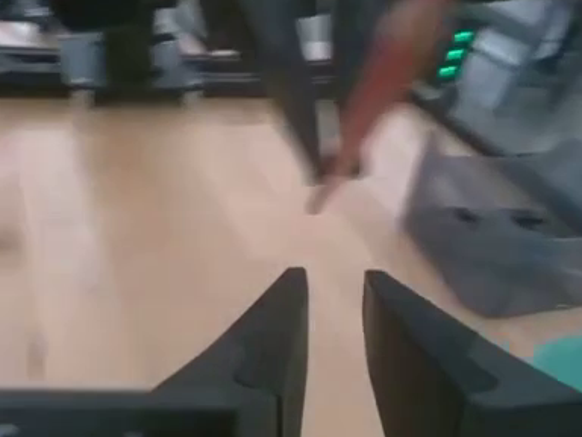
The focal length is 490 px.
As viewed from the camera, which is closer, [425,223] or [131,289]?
[131,289]

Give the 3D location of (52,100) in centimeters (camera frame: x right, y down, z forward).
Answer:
(-22.5, -11.1, 46.0)

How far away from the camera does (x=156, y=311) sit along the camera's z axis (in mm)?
296

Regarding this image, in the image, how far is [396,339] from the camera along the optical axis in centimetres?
8.6

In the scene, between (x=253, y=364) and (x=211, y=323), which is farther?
(x=211, y=323)

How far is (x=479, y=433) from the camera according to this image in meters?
0.058

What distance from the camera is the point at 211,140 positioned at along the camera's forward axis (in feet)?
1.546

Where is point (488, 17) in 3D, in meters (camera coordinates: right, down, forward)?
(1.344, -1.365, 3.315)

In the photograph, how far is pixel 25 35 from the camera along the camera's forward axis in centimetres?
51.6

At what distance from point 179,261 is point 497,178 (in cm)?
30.4

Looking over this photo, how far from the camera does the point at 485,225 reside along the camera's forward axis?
1.091 ft

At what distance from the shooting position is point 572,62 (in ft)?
11.412

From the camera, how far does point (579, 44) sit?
3418 millimetres

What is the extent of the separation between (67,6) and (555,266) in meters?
0.323

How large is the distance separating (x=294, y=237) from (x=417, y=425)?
306mm

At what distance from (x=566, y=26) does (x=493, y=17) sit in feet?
1.607

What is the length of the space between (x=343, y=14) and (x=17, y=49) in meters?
0.439

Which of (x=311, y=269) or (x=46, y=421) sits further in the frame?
(x=311, y=269)

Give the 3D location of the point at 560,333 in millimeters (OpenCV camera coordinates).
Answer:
(200, 85, 366)

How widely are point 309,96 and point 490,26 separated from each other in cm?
372.3

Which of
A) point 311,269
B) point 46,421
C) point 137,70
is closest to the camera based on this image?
point 46,421

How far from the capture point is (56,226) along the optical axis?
331 mm

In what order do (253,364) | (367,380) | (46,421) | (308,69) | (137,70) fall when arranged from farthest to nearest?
1. (137,70)
2. (367,380)
3. (308,69)
4. (253,364)
5. (46,421)
